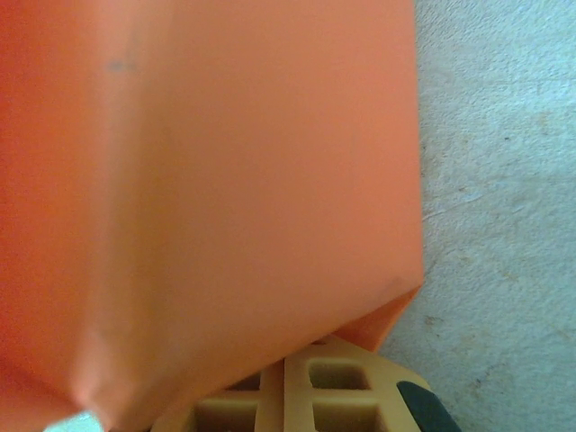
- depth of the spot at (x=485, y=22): 2.9 inches
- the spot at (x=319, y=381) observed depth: 2.8 inches
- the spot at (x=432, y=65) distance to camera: 3.1 inches
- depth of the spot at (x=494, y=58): 2.9 inches
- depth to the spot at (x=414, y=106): 3.1 inches
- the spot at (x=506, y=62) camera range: 2.8 inches
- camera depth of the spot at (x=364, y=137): 2.6 inches
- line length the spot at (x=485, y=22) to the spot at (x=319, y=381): 3.2 inches
